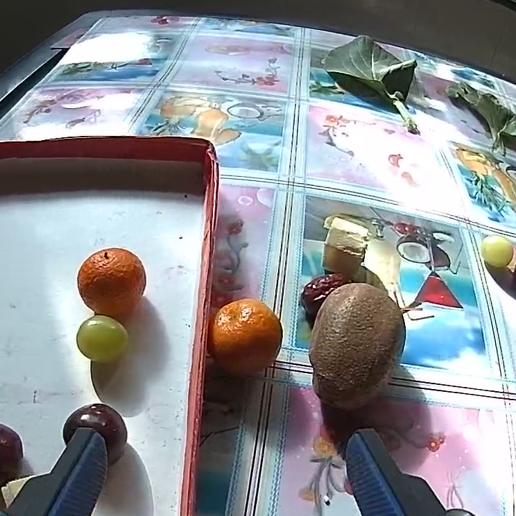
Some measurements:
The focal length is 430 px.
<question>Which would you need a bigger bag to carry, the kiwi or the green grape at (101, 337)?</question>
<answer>the kiwi</answer>
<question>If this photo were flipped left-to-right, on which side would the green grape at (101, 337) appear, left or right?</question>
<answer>right</answer>
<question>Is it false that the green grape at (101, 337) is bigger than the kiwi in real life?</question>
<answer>yes</answer>
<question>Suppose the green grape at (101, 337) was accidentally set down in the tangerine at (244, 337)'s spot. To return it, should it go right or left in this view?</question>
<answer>left</answer>
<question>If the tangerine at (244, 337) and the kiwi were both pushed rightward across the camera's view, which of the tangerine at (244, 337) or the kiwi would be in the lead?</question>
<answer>the kiwi</answer>
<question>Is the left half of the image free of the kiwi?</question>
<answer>yes</answer>
